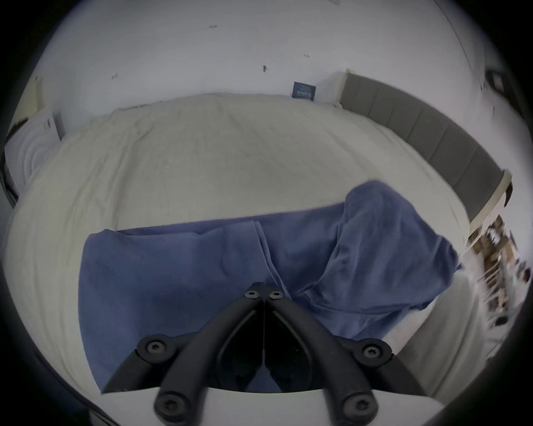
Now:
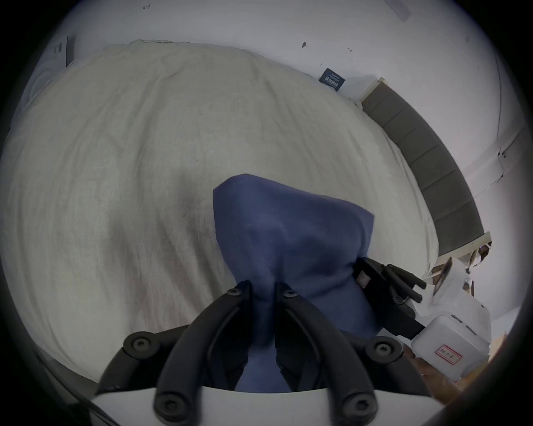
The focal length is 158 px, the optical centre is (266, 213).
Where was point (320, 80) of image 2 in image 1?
[292, 96]
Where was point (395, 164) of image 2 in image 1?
[391, 146]
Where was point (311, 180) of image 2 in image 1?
[285, 192]
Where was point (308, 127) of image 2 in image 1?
[277, 142]
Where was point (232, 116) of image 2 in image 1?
[194, 156]
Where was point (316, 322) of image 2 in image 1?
on the gripper
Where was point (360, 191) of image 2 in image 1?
[353, 185]
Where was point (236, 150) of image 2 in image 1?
[198, 186]
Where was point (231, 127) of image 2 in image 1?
[194, 167]
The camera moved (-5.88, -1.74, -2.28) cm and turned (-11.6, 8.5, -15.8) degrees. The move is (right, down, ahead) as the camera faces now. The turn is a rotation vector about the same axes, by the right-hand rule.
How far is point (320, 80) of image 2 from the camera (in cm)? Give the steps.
In image 1: (292, 96)
Lens distortion: too large to triangulate
Depth by eye ≈ 78.7 cm
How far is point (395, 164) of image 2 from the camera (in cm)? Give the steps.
In image 1: (391, 146)
Lens distortion: too large to triangulate
Depth by eye ≈ 51.8 cm
